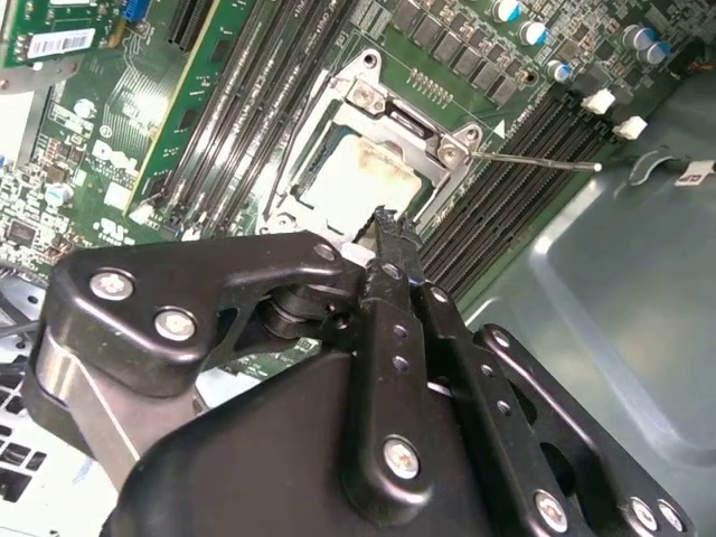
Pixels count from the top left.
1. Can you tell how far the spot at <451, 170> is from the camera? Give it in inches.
Approx. 8.1 in.
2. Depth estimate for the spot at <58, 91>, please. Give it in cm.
Approx. 18.5 cm.
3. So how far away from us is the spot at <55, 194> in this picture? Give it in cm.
Approx. 20.0 cm.
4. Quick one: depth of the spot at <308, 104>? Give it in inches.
Approx. 7.5 in.
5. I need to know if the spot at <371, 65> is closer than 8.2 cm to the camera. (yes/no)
No.
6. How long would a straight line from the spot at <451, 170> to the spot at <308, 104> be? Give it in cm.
Approx. 7.1 cm.
